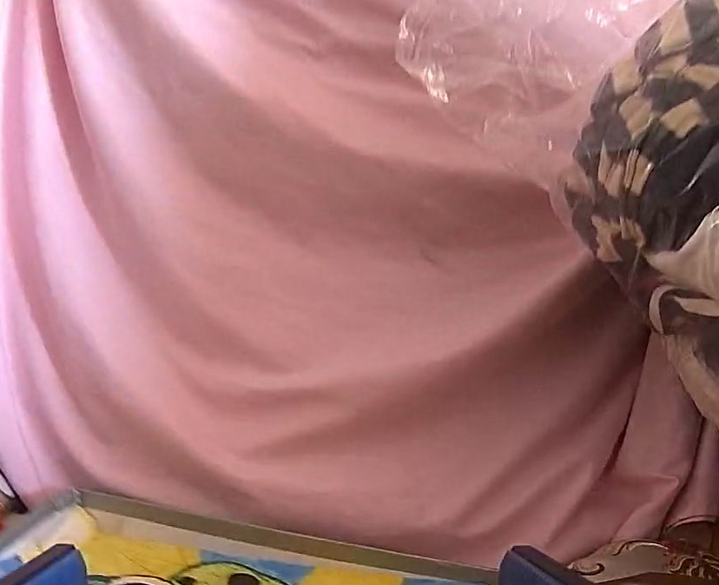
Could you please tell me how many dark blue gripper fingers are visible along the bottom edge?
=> There are two dark blue gripper fingers visible.
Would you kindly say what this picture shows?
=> It shows a large draped pink cloth, with a clear plastic bag holding patterned fabric on the right and a colourful cartoon-like surface at the bottom.
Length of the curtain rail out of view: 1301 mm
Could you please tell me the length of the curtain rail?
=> 1301 mm
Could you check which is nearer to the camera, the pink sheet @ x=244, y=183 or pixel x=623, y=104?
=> pixel x=623, y=104
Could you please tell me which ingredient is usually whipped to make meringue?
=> Egg whites
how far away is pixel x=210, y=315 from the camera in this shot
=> 52.5 centimetres
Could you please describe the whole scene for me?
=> A pink cloth hangs in soft folds across most of the view. On the right is a clear plastic bag with black and tan checked material inside, and along the bottom is a brightly coloured, metal-edged surface with two dark blue gripper fingers in front of it.
